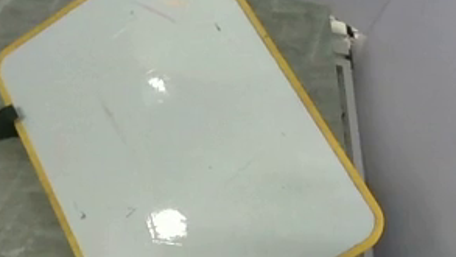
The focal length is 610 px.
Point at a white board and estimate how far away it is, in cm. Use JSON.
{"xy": [198, 179], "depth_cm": 45.6}
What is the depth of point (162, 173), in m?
0.463
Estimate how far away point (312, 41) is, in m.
0.680
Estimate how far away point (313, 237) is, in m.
0.426
